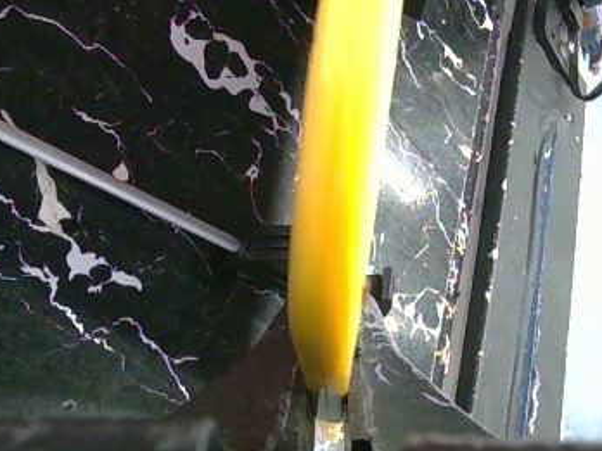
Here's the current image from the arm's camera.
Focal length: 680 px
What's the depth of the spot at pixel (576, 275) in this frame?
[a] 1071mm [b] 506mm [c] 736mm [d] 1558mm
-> b
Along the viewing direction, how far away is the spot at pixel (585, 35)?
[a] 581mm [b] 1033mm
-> a
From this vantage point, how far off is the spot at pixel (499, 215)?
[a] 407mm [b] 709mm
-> a
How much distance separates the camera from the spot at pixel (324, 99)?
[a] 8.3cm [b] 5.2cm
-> a
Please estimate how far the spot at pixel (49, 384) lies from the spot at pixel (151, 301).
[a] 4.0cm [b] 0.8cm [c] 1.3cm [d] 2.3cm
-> a
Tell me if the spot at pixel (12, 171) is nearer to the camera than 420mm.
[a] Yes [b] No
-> a
